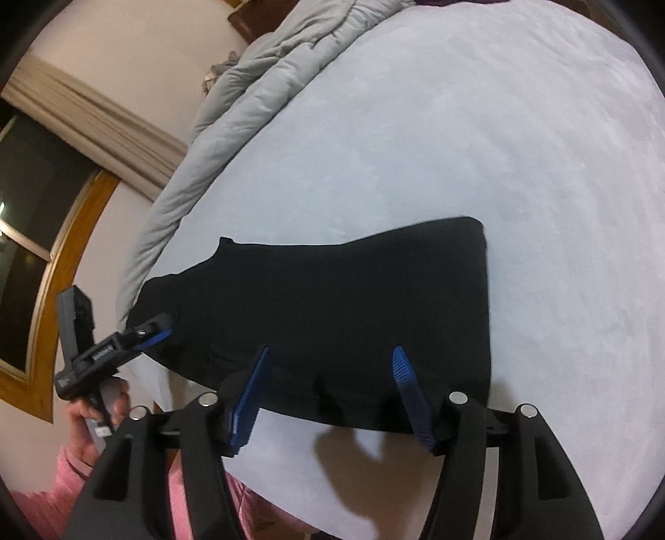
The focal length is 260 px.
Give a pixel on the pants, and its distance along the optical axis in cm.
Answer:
(333,308), 21.6 cm

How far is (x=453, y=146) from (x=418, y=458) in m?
0.306

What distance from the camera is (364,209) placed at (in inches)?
10.92

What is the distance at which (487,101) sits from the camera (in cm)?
22.8

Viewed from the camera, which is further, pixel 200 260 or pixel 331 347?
pixel 200 260

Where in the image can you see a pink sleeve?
(61, 498)

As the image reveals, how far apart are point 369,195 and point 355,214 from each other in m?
0.029

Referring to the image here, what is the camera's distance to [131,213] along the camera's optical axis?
107.6 centimetres

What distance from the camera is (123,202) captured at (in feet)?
3.370

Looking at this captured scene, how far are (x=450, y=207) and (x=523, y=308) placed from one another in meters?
0.117

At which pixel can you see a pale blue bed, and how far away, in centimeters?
(457, 146), 23.3 centimeters

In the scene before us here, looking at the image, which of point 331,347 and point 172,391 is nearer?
point 331,347

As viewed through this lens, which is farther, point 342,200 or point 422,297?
point 342,200

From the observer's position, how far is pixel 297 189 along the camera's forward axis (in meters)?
0.377

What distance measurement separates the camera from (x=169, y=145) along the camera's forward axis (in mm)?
1172

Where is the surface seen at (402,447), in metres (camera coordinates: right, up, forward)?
(0.052, -0.123, 0.155)

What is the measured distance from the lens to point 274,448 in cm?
21.5

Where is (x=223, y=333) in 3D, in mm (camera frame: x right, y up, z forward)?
(-133, -63, 286)

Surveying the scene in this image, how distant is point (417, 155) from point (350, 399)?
267mm

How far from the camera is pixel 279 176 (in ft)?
1.421
